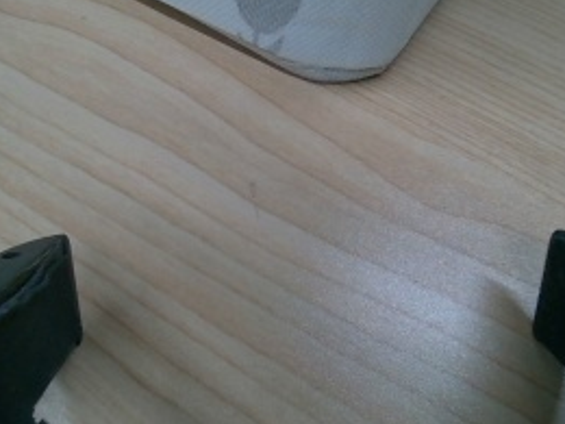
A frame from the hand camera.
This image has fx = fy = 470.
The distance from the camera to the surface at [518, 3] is 142 millimeters.
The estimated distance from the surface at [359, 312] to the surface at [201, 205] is 43 millimeters.
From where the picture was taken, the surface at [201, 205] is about 109 millimeters away.
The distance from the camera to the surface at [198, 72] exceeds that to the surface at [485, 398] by 35 millimeters.
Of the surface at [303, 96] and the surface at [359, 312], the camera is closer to the surface at [359, 312].
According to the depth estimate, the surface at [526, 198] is 113 millimeters from the camera.
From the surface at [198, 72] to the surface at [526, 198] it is 88 millimeters.
